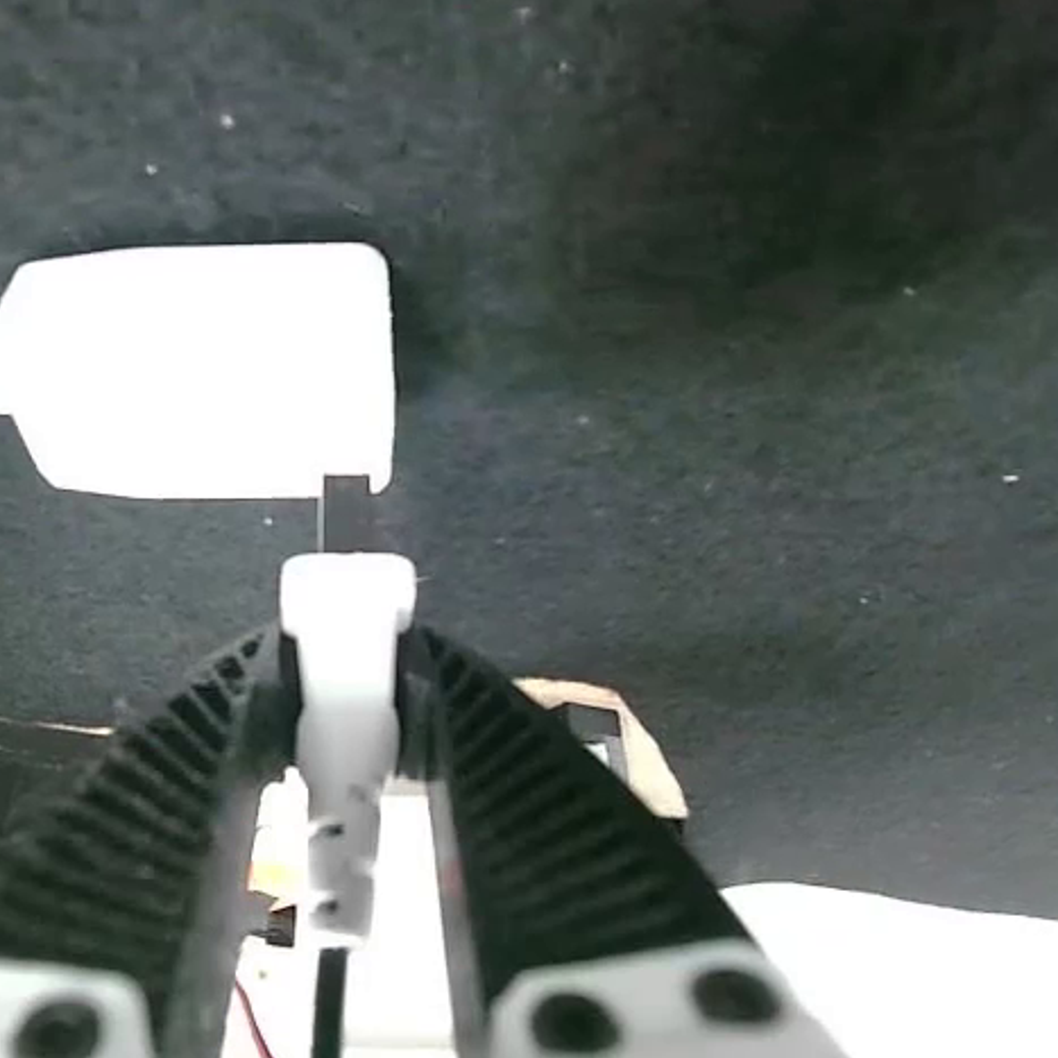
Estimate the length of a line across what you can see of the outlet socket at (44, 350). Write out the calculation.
True span ≈ 2.9 cm
Opposite edges: (44, 261), (44, 479)
Apparent span = 479 - 261 = 218 px
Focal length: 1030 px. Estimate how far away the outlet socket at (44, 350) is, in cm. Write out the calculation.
Distance = focal length · true span / apparent span = 1030 · 2.9 / 218 = 13.7 cm
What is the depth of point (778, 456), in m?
0.16
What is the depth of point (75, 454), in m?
0.14
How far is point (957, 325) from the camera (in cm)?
13.9
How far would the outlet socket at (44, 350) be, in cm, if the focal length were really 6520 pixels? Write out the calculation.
Distance = focal length · true span / apparent span = 6520 · 2.9 / 218 = 86.7 cm
